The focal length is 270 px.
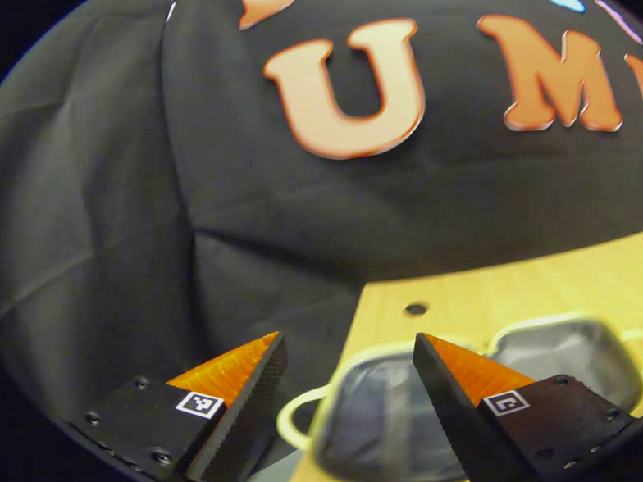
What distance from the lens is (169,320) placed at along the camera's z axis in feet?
1.968

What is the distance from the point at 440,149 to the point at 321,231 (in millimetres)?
336

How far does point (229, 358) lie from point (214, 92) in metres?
0.642

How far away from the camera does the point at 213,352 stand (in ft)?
2.244

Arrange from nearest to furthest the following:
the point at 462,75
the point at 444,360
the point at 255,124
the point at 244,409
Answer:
the point at 244,409
the point at 444,360
the point at 462,75
the point at 255,124

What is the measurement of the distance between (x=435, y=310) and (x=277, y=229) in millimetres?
410

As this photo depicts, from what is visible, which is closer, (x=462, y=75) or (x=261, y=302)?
(x=462, y=75)

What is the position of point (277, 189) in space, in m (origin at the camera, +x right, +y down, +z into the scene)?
(-0.103, -0.133, 0.590)

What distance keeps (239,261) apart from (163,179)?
1.127 feet

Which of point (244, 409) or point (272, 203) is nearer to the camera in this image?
point (244, 409)

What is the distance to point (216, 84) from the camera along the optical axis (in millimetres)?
487

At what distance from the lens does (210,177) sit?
60.5 centimetres

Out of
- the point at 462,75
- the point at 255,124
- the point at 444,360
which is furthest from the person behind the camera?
the point at 255,124

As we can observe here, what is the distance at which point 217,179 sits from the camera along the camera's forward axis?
1.979ft

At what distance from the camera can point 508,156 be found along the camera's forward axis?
43.2cm

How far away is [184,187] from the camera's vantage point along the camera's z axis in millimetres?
629

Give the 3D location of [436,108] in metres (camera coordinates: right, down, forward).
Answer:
(0.224, -0.301, 0.424)

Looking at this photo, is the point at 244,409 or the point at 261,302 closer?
the point at 244,409

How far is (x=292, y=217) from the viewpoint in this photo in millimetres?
611

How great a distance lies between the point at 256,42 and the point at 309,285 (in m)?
0.701

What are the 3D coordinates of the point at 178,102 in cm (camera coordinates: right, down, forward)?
(-39.0, -40.5, 52.5)

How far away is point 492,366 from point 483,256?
0.520 m

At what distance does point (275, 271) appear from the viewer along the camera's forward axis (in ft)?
2.256
